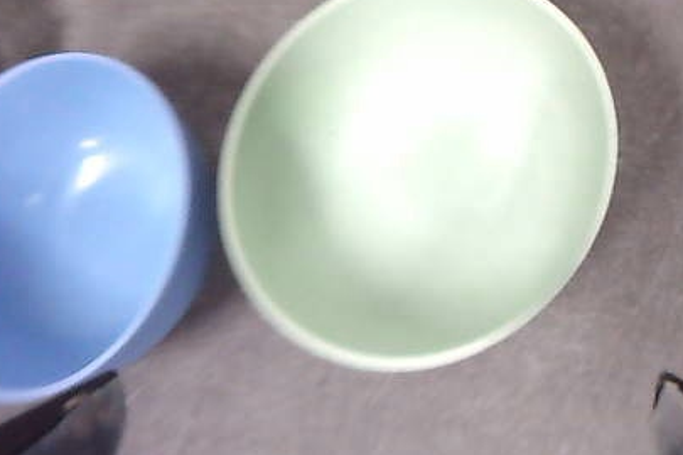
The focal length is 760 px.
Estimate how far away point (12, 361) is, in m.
0.309
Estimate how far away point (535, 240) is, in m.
0.273
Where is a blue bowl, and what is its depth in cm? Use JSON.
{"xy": [59, 226], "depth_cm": 35.2}
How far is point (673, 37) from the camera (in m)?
0.286
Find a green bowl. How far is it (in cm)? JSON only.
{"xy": [419, 167], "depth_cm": 30.6}
